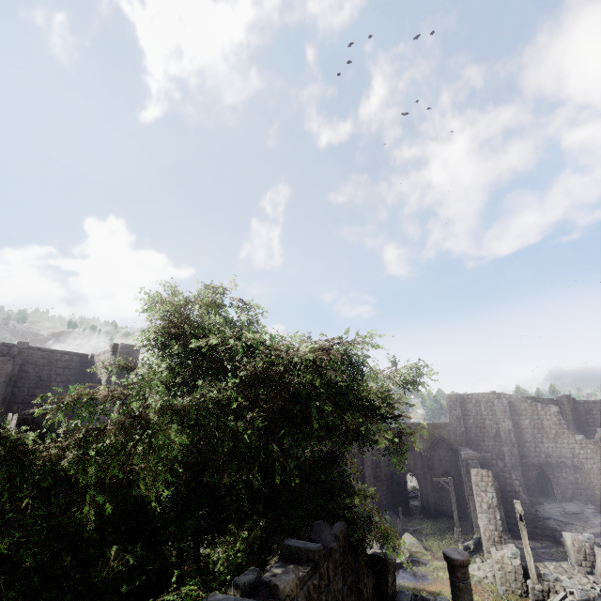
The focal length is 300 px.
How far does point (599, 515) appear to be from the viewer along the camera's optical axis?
26.0m

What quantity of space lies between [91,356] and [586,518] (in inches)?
1666

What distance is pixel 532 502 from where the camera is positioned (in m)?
27.9

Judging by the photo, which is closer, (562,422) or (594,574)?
(594,574)

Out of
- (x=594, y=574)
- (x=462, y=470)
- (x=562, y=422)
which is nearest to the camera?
(x=594, y=574)

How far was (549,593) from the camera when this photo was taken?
1611 centimetres

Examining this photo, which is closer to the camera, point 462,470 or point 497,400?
point 462,470

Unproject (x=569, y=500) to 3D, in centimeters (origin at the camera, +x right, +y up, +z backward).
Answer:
(2778, -2061, -3103)

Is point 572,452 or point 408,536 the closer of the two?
point 408,536

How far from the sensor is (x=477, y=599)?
16.1 metres

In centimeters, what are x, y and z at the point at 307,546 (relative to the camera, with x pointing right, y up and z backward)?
(14, -496, -607)

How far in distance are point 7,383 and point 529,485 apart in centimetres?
4735

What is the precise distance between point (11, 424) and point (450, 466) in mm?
40437

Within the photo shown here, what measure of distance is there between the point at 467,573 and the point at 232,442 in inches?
260

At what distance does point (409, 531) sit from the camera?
27.6 meters

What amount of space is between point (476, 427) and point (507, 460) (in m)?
4.13

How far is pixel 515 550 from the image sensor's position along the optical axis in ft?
55.5

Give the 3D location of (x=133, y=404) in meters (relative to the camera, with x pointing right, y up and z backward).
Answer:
(-2.80, -1.75, -5.05)

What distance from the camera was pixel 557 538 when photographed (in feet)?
76.5

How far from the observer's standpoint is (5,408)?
1802 centimetres

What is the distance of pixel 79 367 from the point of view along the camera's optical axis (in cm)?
2166

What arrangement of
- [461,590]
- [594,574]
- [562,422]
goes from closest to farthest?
[461,590], [594,574], [562,422]

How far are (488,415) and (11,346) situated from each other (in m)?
45.5
